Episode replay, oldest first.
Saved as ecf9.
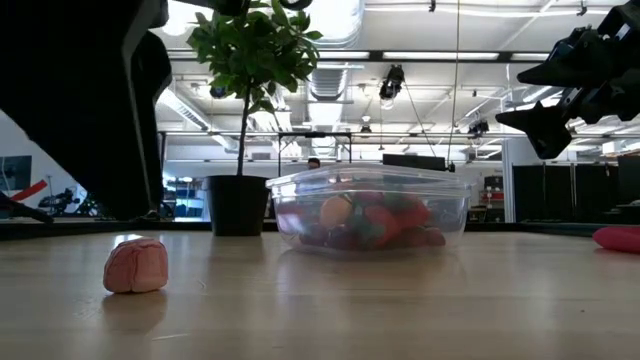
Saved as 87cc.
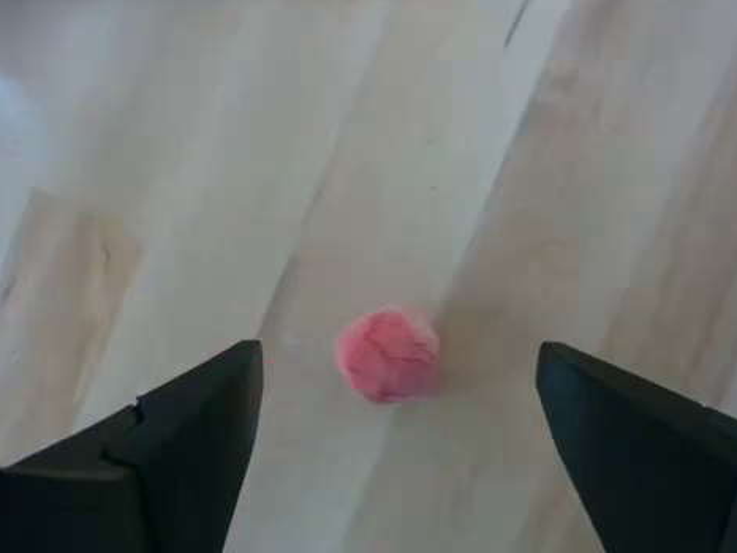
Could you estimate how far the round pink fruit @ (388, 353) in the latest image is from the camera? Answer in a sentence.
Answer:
The camera is separated from the round pink fruit @ (388, 353) in the latest image by 13.9cm.
